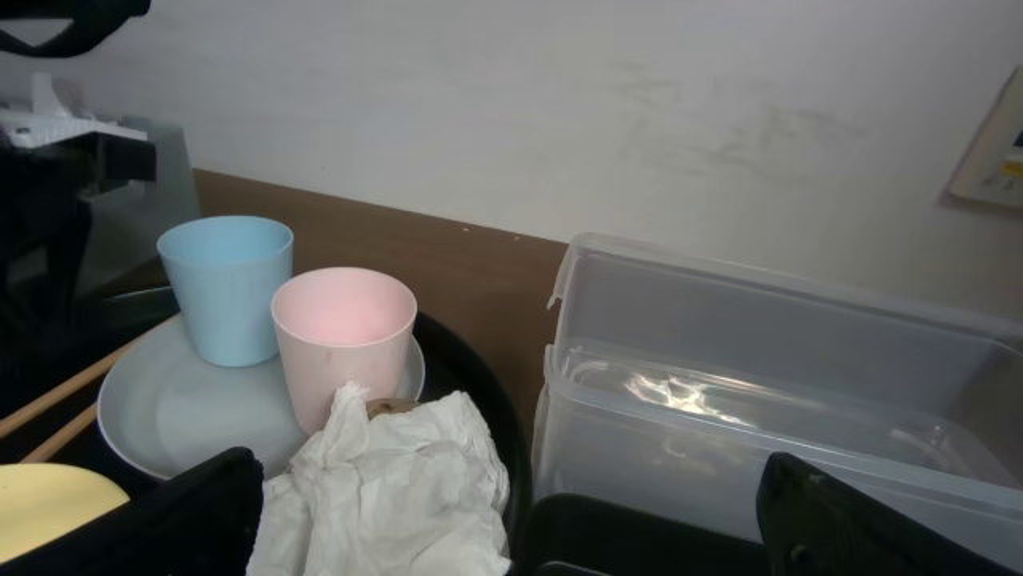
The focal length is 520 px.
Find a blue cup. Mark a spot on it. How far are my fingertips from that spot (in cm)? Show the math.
Where the fingertips would meet: pixel (505, 477), depth ≈ 9.5 cm
Blue cup: pixel (246, 266), depth ≈ 30.8 cm
Forward = object depth - fingertip depth = 30.8 - 9.5 = 21.3 cm
Right of the fingertips ≈ -15.4 cm
Down from the fingertips ≈ -4.7 cm
Straight-line distance = sqrt(forward^2 + right^2 + down^2) = sqrt(21.3^2 + (-15.4)^2 + (-4.7)^2) = 26.7 cm
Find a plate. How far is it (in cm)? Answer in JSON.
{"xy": [183, 408], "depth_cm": 31.5}
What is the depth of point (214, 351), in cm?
34.0
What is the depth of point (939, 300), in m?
0.582
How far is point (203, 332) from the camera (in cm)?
33.1
